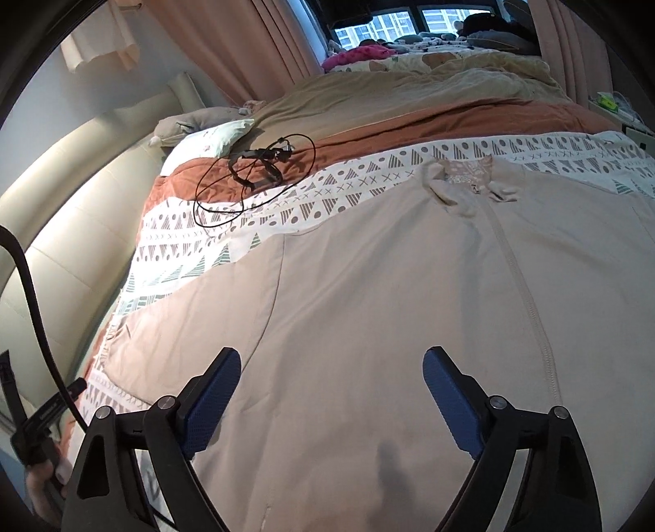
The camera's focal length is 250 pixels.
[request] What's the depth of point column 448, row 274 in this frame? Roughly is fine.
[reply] Maybe 25 centimetres.
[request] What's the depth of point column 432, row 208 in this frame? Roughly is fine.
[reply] Maybe 32 centimetres.
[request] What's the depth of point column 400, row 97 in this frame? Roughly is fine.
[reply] Maybe 67 centimetres.
